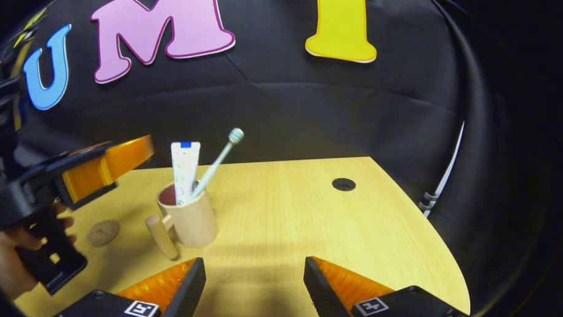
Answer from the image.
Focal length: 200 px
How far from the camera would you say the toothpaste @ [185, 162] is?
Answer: 0.267 meters
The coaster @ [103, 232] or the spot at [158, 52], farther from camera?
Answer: the spot at [158, 52]
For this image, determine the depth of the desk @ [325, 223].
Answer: 0.324 meters
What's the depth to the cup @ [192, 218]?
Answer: 0.250 meters
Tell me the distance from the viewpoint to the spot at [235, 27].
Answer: 0.325 meters
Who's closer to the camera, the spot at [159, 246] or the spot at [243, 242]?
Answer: the spot at [159, 246]
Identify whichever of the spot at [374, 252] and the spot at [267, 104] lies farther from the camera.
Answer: the spot at [267, 104]
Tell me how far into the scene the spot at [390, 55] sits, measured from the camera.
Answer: 0.372 meters
